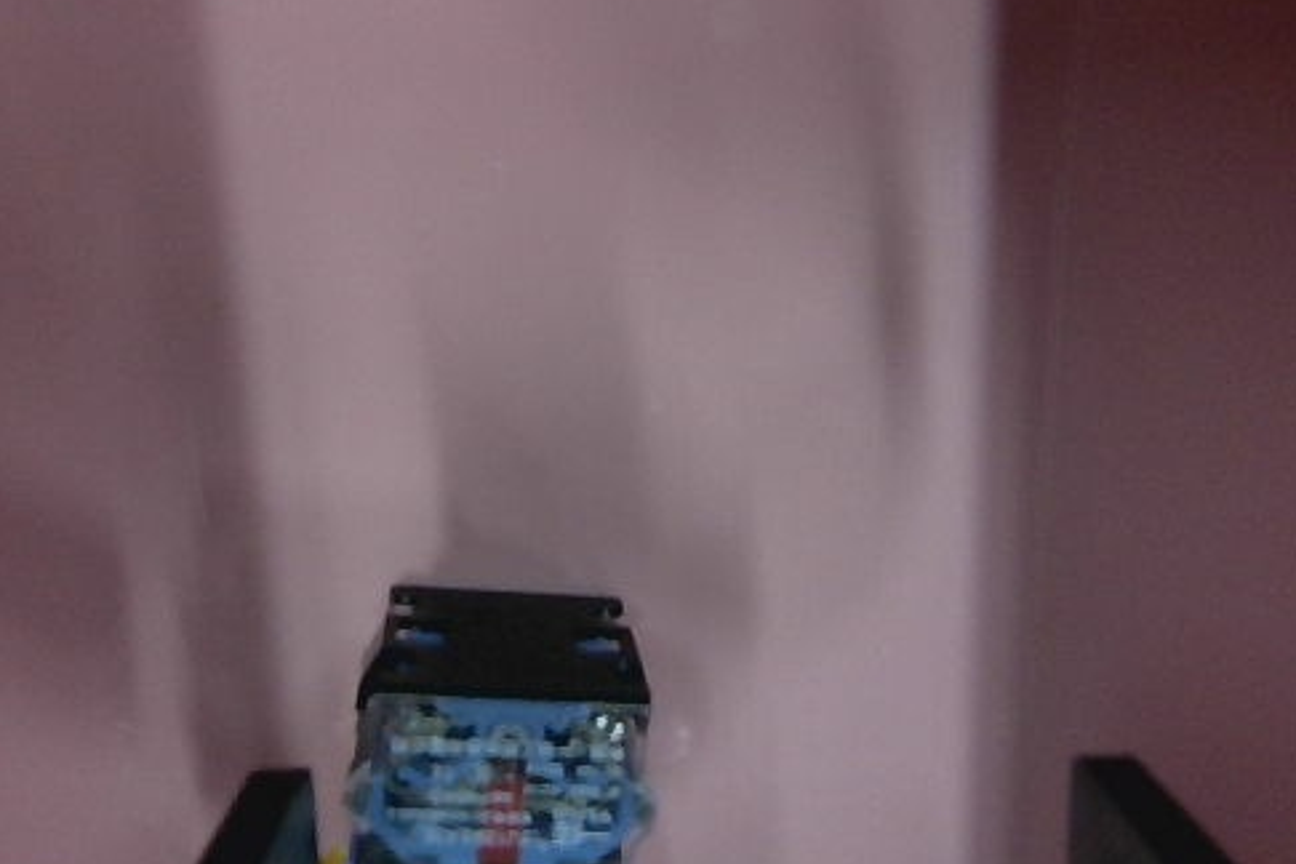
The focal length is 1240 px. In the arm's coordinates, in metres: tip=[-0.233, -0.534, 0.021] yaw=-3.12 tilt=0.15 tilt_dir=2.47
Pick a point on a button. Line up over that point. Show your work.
Button: pixel (508, 796)
Going straight down, the gripper lands at: (663, 729)
Error right in the picture ≈ -0.024 m
Error up in the picture ≈ 0.009 m, after correcting for the viewing angle (in raw pixels, the point is below the landing spot)
Picture right, in the arm's axes = (cos(yaw), sin(yaw)) = (cos(-3.12), sin(-3.12)) = (-1.000, -0.022)
Picture up, in the arm's axes = (-sin(yaw), cos(yaw)) = (0.022, -1.000)
Move = error right × picture right + error up × picture up = -0.024 × (-1.000, -0.022) + 0.009 × (0.022, -1.000) = (0.024, -0.008) m
Goal = tip + move = (-0.233, -0.534) + (0.024, -0.008) = (-0.209, -0.542) m
Distance to move = √(0.024² + (-0.008)²) = 0.025 m
Already lined up (within 0.02 m)? 0.025 ≥ 0.02, so no
